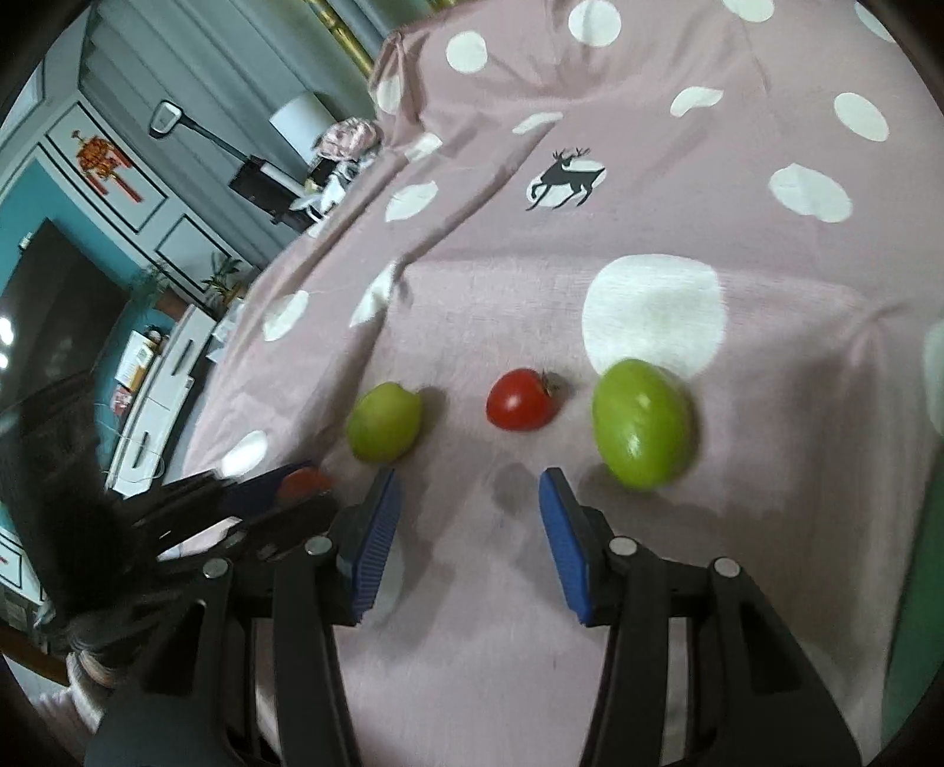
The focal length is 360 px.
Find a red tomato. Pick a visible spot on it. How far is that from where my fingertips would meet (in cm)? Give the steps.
Where the fingertips would meet: at (477, 485), depth ≈ 12.9 cm
Red tomato: at (523, 403), depth ≈ 15.4 cm
Ahead = object depth - fingertip depth = 15.4 - 12.9 = 2.5 cm
Right of the fingertips ≈ 2.0 cm
Down from the fingertips ≈ -2.9 cm
Straight-line distance = sqrt(ahead^2 + right^2 + down^2) = sqrt(2.5^2 + 2.0^2 + (-2.9)^2) = 4.3 cm
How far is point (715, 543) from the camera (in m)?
0.102
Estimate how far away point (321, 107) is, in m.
0.802
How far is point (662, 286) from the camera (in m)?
0.139
